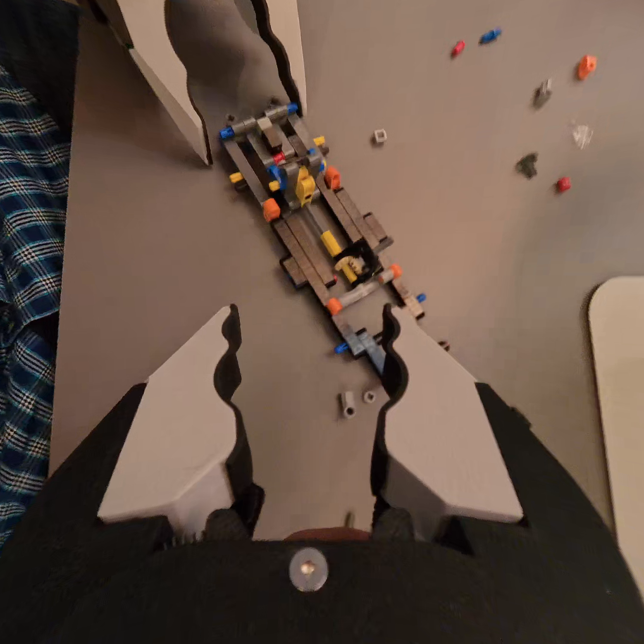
Could you estimate how far the point at (196, 355) is from the camera? A rough figure will do.
Answer:
10 centimeters
What is the distance between the camera and the point at (167, 408)? A rough figure will do.
Answer:
8 centimeters
how much farther is the point at (476, 100) compared to the point at (224, 496)
A rough figure will do.
Answer:
19 centimeters
Work out how far the point at (510, 388) is from the camera's viewpoint. A rough figure will do.
Answer:
23 centimeters
Please verify whether the lens is less than 20 centimeters from the point at (562, 330).
Answer:
no
